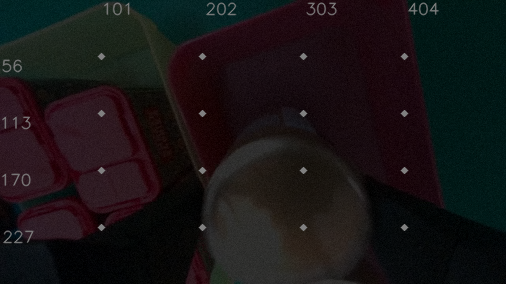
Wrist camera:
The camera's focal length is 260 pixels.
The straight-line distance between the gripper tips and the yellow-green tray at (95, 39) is 14.5 centimeters.
